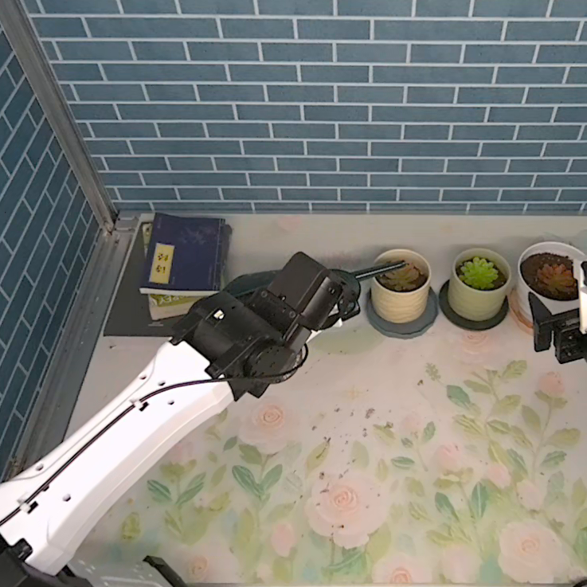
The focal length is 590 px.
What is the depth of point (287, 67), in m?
1.008
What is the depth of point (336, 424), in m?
0.942
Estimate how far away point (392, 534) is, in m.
0.833
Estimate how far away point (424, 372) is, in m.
1.000
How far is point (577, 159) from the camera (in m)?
1.166
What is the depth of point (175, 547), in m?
0.822
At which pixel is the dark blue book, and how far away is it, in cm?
(174, 236), 108.7 cm
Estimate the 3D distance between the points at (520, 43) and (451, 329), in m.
0.501
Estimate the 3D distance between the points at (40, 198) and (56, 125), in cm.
14.0
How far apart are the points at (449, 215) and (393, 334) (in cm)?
35.1
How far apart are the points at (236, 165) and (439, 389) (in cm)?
58.9
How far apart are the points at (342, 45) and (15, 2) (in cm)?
50.7
